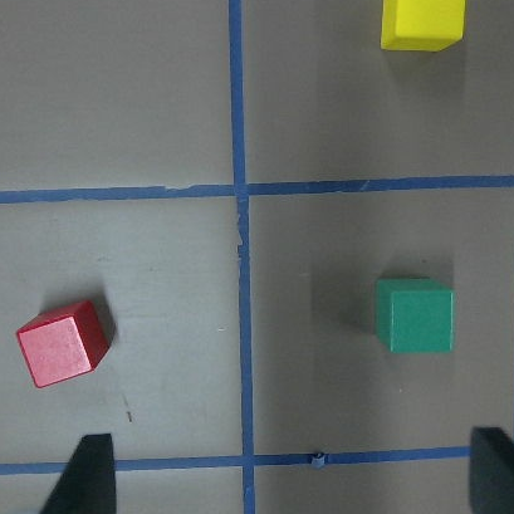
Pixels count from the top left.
hand lateral shift for the red block at (64,344) (meters) ... left by 0.150
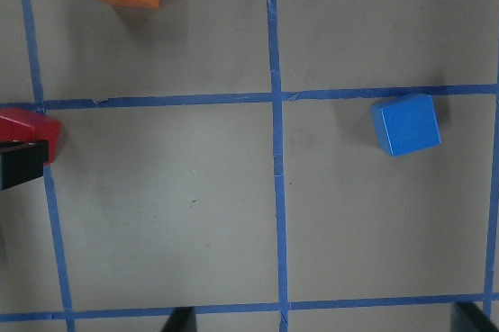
hand lateral shift for the red block at (22,126) (meters) ... left by 0.262
